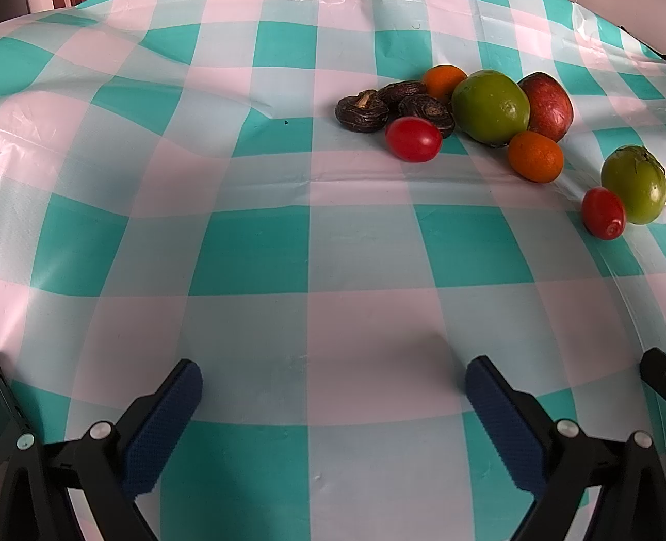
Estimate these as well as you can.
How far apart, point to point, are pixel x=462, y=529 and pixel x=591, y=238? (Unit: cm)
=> 18.8
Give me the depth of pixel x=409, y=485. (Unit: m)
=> 0.089
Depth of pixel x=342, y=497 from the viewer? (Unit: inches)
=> 3.4
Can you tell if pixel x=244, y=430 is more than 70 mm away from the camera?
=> yes
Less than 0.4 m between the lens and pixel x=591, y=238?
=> yes
